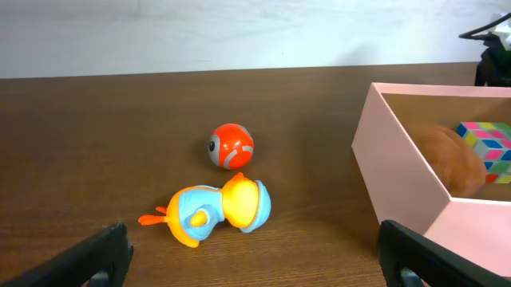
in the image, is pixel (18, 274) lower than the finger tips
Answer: Yep.
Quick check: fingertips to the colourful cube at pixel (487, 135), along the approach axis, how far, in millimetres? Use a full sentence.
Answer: To be level with the colourful cube at pixel (487, 135), the gripper must still advance 213 mm.
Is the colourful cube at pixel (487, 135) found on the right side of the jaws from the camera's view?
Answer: yep
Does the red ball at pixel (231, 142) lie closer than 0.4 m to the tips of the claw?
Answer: yep
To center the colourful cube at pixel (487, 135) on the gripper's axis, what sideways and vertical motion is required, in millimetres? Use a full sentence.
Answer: The in-plane displacement from the gripper axis to the colourful cube at pixel (487, 135) amounts to 279 mm right and 55 mm down.
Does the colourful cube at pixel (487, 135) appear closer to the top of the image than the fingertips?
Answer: Yep.
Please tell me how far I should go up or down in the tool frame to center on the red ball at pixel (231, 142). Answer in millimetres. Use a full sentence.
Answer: The TCP, moving up or down in gripper coordinates to center on the red ball at pixel (231, 142), needs to go 63 mm down.
